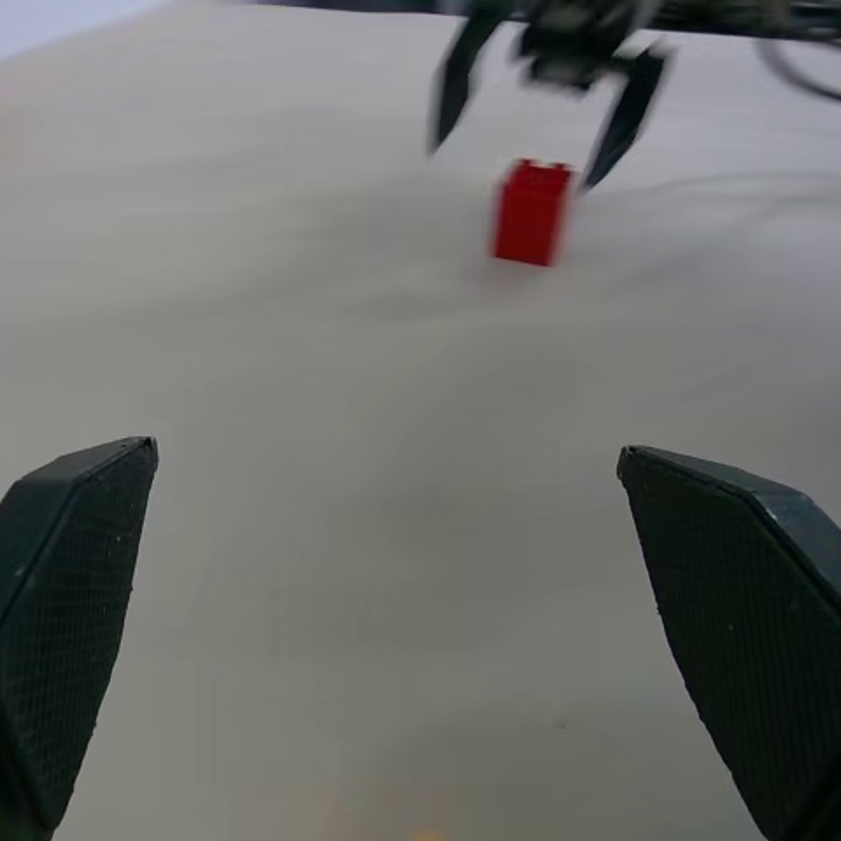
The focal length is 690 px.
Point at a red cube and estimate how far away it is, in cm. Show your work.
Pixel: (533, 212)
Edges: (520, 261), (539, 161)
Size in pixels = sqrt((539 - 520)^2 + (261 - 161)^2) = 102 px
Physical size: about 4.8 cm
Distance = focal length * physical size / size in pixels = 690 * 4.8 / 102 = 32.5 cm
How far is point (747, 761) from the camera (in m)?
0.072
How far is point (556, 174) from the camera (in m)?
0.329
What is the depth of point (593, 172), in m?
0.345
